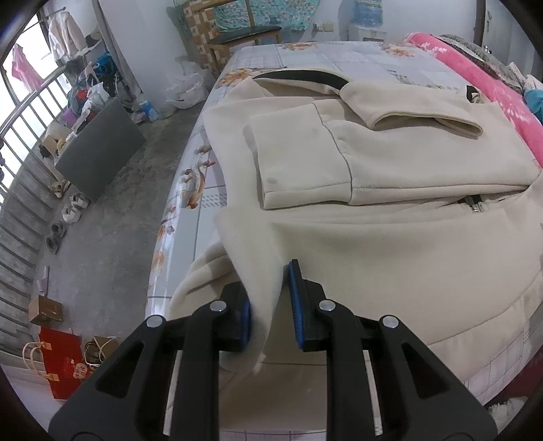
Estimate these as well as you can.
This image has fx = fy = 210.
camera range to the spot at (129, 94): 1.265 meters
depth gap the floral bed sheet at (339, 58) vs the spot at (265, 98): 0.119 meters
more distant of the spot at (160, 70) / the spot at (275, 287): the spot at (160, 70)
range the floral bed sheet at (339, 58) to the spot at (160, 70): 1.531 meters
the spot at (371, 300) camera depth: 0.111 meters
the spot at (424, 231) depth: 0.125 meters
